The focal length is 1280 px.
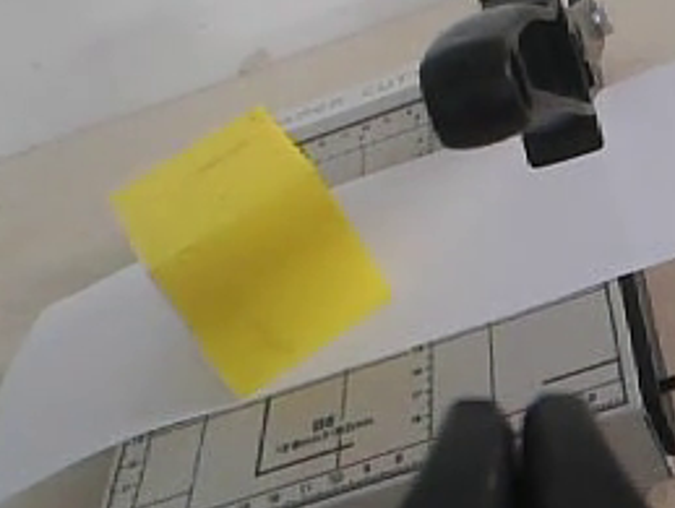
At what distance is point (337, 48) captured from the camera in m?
0.694

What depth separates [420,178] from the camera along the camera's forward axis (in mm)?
489

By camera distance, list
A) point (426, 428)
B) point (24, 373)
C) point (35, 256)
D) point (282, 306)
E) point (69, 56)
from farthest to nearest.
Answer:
point (69, 56) → point (35, 256) → point (24, 373) → point (282, 306) → point (426, 428)

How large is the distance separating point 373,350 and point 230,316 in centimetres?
4.7

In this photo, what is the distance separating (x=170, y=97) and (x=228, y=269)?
0.343m

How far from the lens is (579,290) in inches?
15.74

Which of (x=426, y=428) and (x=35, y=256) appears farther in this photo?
(x=35, y=256)

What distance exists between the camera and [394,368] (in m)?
0.413

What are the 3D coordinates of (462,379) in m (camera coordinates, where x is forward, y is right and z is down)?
(0.395, 0.038, 0.038)

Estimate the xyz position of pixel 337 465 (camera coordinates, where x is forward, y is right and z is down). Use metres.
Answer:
(0.394, 0.001, 0.063)

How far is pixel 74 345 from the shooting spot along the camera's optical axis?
51.7 centimetres

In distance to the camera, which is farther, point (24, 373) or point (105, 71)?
point (105, 71)

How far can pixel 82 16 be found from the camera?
0.711 meters

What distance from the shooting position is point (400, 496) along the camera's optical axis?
1.251 feet

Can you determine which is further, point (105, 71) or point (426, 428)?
point (105, 71)

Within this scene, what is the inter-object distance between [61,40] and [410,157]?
291 millimetres

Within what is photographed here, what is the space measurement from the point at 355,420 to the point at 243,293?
0.179 feet

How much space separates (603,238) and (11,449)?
0.226 metres

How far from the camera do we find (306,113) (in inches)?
21.95

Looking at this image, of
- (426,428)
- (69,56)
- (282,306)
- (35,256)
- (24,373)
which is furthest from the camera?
(69,56)

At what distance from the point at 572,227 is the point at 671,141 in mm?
49

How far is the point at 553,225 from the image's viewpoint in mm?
430

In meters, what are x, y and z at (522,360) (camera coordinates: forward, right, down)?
(0.389, 0.056, 0.033)
